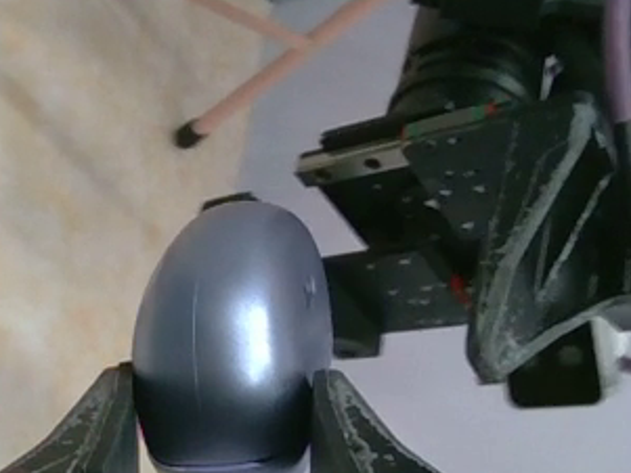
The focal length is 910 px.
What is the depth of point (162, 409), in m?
0.137
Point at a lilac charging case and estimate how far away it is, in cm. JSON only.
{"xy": [231, 312], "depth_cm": 13.8}
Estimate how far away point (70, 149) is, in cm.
59.6
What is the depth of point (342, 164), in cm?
30.7
